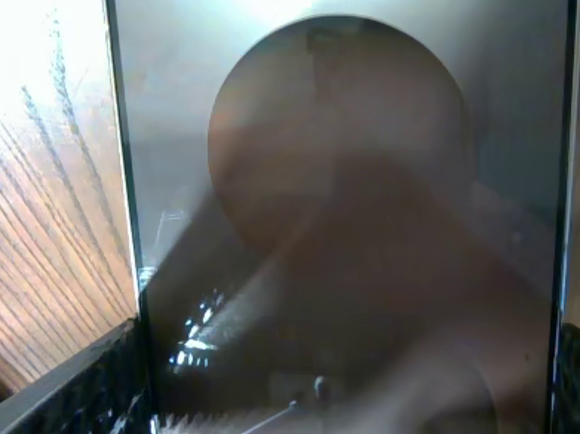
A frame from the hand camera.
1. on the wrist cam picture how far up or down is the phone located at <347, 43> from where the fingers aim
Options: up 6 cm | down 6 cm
up 6 cm
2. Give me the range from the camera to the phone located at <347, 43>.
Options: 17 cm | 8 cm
8 cm
